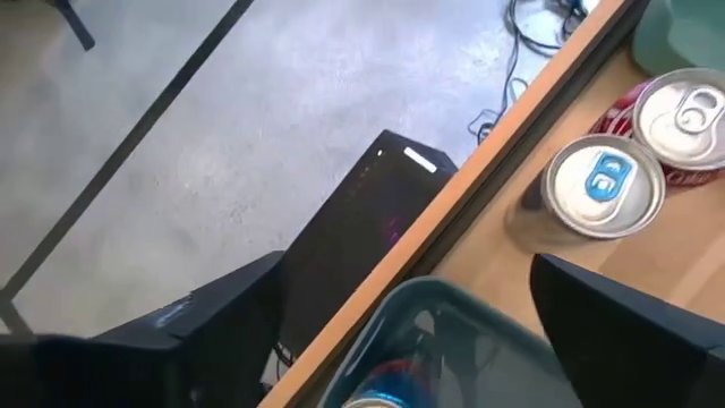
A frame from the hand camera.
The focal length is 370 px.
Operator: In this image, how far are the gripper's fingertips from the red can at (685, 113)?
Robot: The straight-line distance between the gripper tips and the red can at (685, 113) is 7.2 inches.
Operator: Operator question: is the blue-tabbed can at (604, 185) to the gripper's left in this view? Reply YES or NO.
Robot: NO
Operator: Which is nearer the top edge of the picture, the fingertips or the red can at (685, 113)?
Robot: The red can at (685, 113) is closer to the top edge than the fingertips.
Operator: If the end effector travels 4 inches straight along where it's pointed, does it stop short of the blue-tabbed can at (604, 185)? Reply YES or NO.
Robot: NO
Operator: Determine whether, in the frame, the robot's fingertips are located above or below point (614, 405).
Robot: The robot's fingertips appear above point (614, 405) in the frame.
